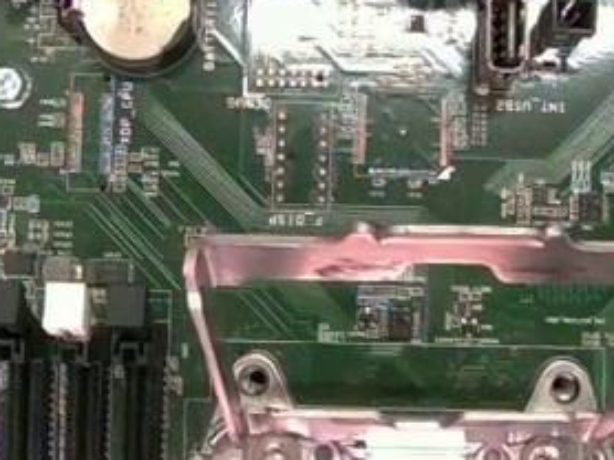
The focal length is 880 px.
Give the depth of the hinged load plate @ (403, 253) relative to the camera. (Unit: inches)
6.1
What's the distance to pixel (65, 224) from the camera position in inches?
6.4
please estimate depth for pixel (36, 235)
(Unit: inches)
6.4
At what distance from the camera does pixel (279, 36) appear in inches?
6.4
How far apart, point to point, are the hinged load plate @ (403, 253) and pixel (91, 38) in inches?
2.7
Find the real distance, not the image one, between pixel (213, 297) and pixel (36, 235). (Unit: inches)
1.3
